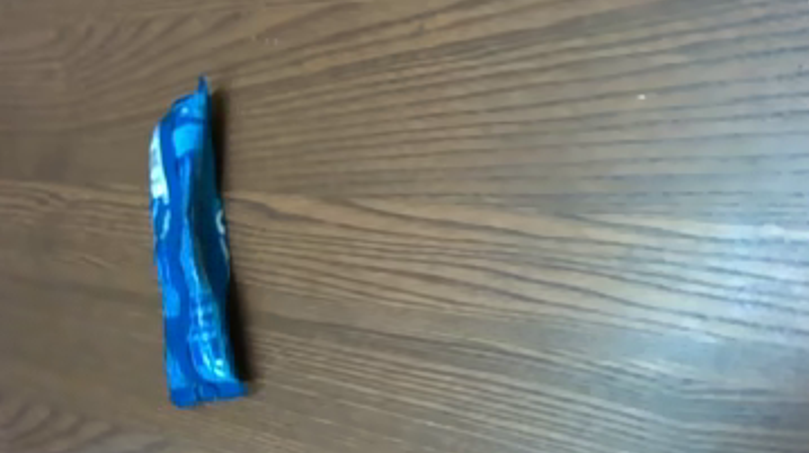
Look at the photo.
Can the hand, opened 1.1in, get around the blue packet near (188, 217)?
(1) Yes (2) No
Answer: 2
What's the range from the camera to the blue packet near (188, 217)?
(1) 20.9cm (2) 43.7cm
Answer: 2
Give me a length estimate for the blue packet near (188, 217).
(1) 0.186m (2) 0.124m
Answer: 1
